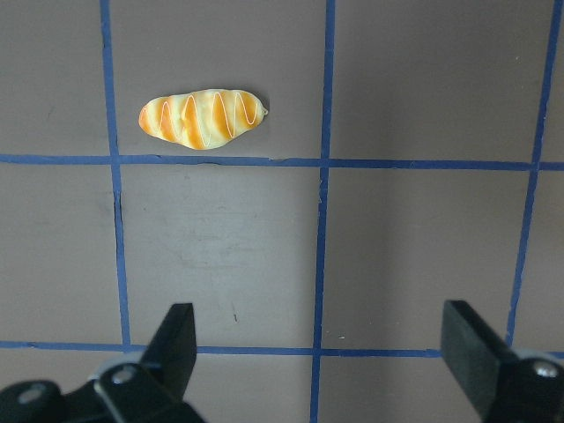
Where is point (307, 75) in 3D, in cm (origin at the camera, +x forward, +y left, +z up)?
(45.3, -2.0, 14.8)

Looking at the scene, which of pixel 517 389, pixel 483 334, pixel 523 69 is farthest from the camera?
pixel 523 69

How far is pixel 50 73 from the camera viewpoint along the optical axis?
45.4cm

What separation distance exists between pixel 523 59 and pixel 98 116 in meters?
0.473

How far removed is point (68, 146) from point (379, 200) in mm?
363

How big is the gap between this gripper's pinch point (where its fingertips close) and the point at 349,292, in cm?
35.9

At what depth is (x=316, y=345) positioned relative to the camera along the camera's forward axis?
0.523 metres

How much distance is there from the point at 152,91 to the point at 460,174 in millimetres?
360

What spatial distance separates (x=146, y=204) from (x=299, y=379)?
29.3 centimetres

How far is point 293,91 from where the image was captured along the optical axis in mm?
456

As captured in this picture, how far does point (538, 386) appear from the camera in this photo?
0.093 metres

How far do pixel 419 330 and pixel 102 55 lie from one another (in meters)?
0.492

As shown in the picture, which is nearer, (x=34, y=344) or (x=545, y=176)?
(x=545, y=176)

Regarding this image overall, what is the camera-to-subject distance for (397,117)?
1.513 ft

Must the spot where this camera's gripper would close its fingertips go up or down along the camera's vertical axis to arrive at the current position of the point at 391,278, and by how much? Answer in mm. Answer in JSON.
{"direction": "down", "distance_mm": 45}

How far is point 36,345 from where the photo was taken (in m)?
0.526

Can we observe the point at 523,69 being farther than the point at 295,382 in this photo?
No

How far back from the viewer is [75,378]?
53.5cm

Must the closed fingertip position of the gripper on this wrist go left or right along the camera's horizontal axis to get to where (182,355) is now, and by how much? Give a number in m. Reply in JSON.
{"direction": "left", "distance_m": 0.044}

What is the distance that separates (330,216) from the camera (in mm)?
486

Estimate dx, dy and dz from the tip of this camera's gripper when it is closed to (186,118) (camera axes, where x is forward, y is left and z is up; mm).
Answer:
(269, 118, 134)

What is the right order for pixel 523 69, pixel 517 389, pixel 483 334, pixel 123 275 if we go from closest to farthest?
pixel 517 389
pixel 483 334
pixel 523 69
pixel 123 275

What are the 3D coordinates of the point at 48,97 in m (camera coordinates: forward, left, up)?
(0.459, 0.269, 0.126)

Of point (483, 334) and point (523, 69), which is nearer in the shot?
point (483, 334)

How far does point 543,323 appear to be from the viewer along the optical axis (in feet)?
1.686

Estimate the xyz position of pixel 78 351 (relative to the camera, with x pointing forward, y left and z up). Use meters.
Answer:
(0.527, 0.270, -0.181)

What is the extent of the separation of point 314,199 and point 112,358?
32.9 cm
